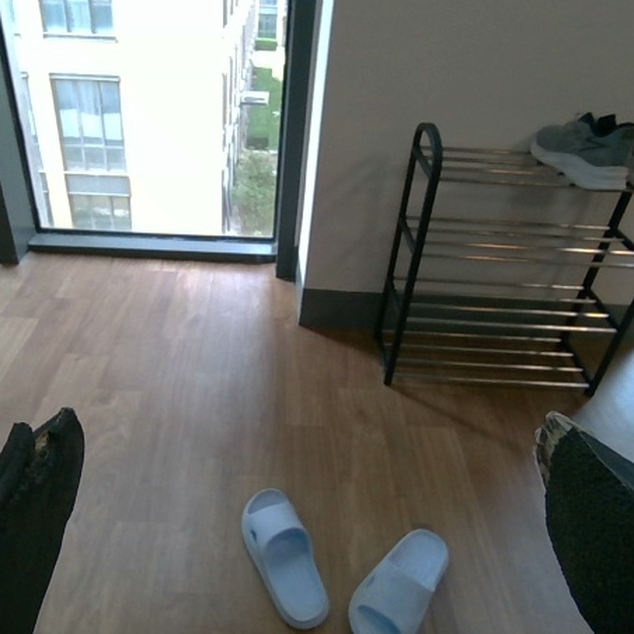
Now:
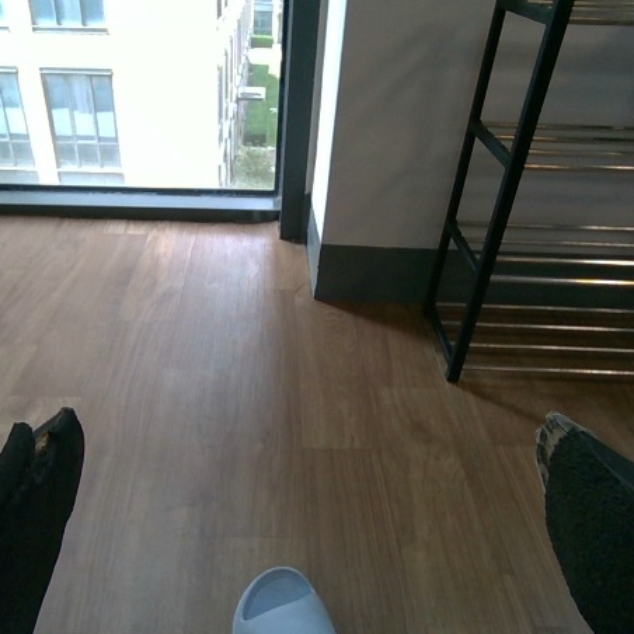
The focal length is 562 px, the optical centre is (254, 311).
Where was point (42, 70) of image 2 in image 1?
[52, 76]
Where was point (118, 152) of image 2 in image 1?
[124, 155]
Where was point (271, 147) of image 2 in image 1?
[275, 153]
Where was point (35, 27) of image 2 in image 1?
[46, 34]
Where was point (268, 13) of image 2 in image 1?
[273, 16]
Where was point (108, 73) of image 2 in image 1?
[116, 80]
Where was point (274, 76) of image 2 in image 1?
[279, 82]
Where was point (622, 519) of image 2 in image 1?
on the gripper
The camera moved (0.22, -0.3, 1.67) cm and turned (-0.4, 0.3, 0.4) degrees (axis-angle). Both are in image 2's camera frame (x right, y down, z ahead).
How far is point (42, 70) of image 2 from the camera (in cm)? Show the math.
Same point in image 1: (52, 76)
Lens distortion: small
Without the rotation = (52, 76) rotated by (0.4, -0.3, -0.4) degrees = (46, 72)
Disparity in x = 46 − 42 = 4 px, too small to triangulate
Depth ≈ 129.7 cm
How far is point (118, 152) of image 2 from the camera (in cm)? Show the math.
Same point in image 1: (124, 155)
Lens distortion: small
Without the rotation = (124, 155) rotated by (0.4, -0.3, -0.4) degrees = (120, 151)
Disparity in x = 120 − 118 = 2 px, too small to triangulate
Depth ≈ 139.4 cm
